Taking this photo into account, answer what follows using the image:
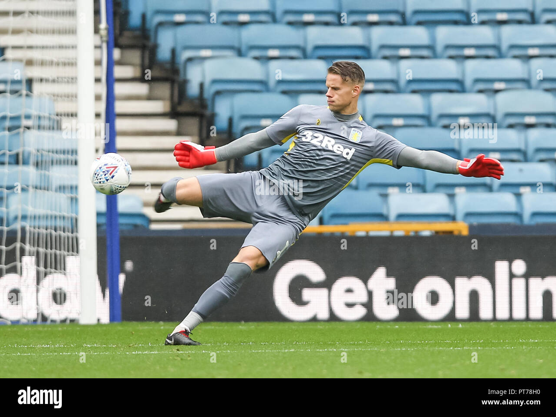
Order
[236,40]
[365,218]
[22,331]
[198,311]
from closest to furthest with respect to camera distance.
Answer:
1. [198,311]
2. [22,331]
3. [365,218]
4. [236,40]

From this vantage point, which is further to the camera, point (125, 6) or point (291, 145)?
point (125, 6)

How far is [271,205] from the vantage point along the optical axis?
17.9ft

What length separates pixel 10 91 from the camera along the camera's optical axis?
10.4 meters

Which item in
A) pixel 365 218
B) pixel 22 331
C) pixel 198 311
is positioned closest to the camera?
pixel 198 311

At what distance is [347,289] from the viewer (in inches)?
315

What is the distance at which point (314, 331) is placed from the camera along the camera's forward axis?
22.5ft

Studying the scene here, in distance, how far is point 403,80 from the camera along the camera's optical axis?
37.3 feet

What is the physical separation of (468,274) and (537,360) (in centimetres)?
365

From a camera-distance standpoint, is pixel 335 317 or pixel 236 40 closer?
pixel 335 317

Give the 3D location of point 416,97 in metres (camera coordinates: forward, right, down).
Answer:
(11.03, 1.82, -1.46)

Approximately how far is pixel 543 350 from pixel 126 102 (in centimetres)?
760

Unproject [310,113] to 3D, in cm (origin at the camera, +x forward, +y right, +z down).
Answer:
(558, 22, -63)

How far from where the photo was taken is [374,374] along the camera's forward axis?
3.79 meters

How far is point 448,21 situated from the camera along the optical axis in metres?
12.2

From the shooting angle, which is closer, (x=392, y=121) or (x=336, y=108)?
(x=336, y=108)

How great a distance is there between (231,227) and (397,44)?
4494 mm

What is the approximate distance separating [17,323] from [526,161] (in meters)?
6.53

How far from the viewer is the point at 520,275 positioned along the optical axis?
799 centimetres

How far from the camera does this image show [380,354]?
4.78 m

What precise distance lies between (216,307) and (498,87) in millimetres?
7429

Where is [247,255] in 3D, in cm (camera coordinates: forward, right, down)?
(520, -19, 29)

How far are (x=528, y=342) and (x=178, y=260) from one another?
141 inches
